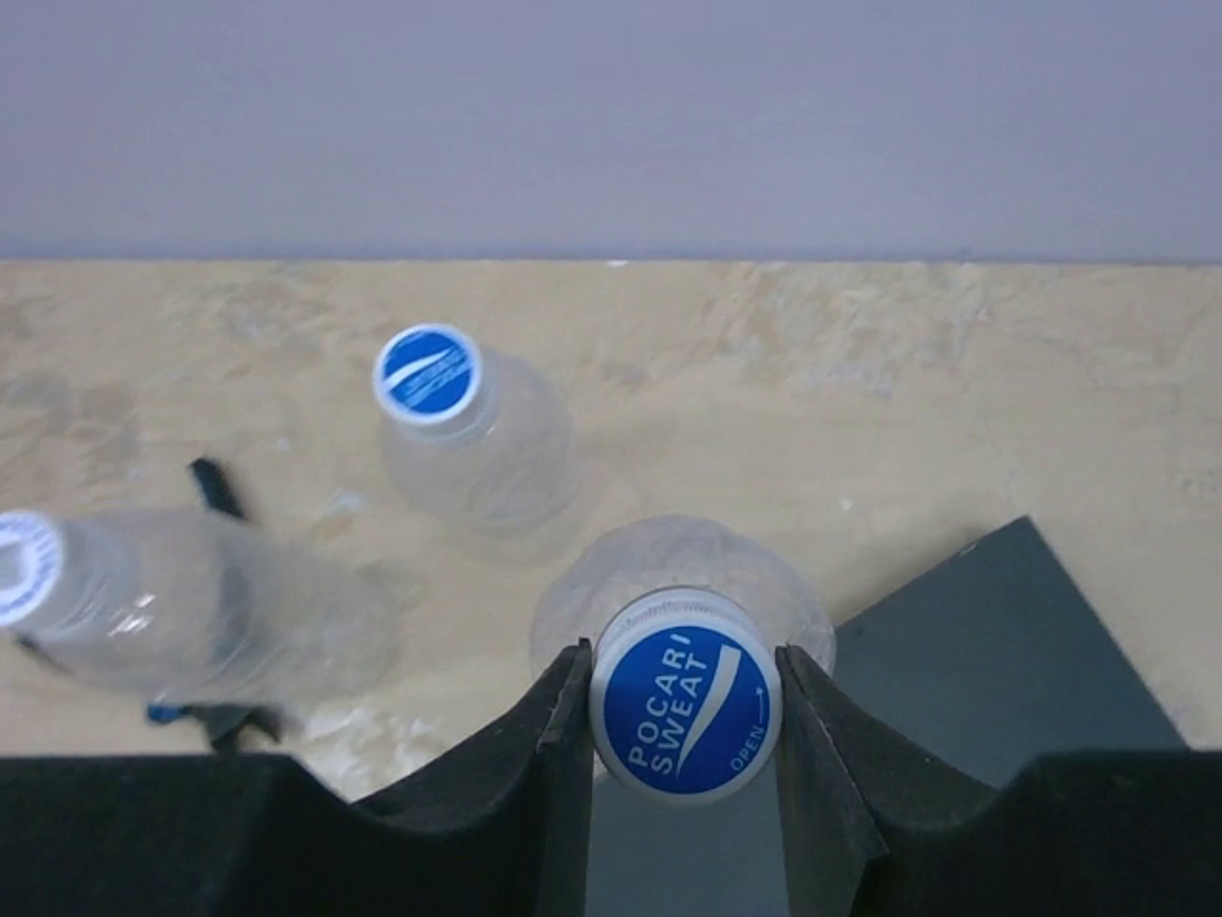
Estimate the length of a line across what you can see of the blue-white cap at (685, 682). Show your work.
True size ~ 3.1 cm
Opposite edges: (685, 587), (685, 803)
Size in the image = 803 - 587 = 216 px
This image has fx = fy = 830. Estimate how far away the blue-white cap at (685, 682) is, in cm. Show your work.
Depth = focal length * true size / size in the image = 830 * 3.1 / 216 = 11.9 cm
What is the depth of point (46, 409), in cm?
43.2
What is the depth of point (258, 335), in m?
0.45
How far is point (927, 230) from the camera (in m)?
0.46
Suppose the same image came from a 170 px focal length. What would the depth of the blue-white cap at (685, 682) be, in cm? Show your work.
Depth = focal length * true size / size in the image = 170 * 3.1 / 216 = 2.4 cm
